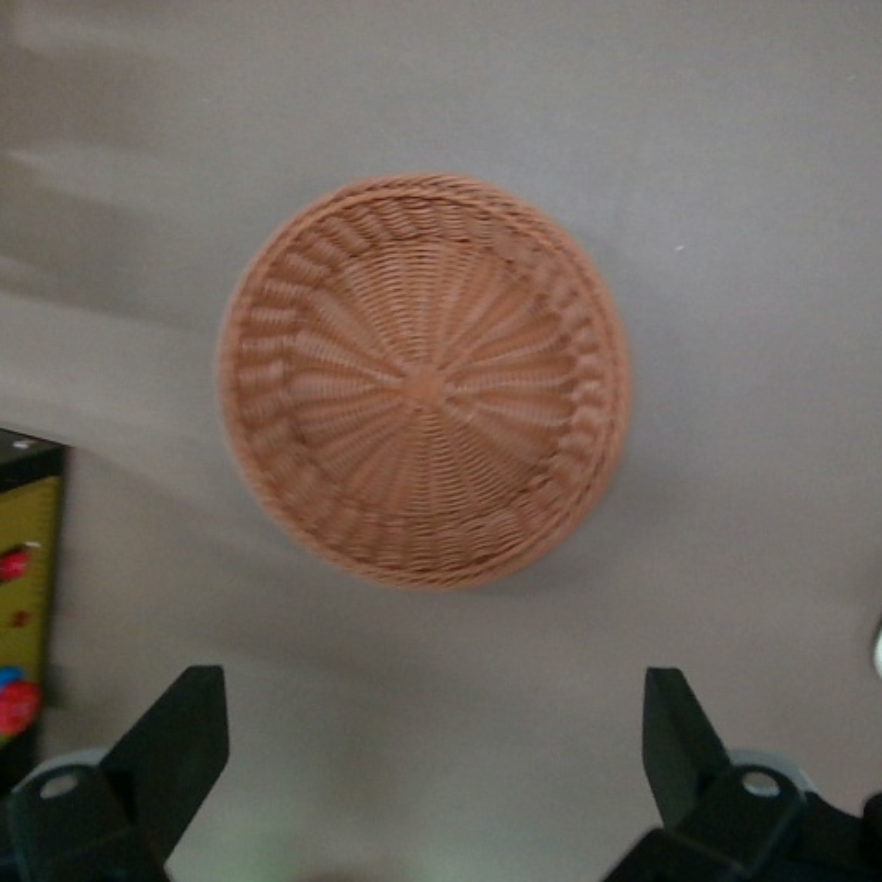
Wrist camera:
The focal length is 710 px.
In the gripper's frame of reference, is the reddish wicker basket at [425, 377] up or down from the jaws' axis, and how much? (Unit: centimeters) Up by 4.4 centimeters
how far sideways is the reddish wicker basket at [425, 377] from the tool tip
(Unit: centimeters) Left by 3.7 centimeters
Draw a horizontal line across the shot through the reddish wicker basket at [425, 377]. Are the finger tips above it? No
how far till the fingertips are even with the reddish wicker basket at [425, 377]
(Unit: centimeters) 38.8 centimeters
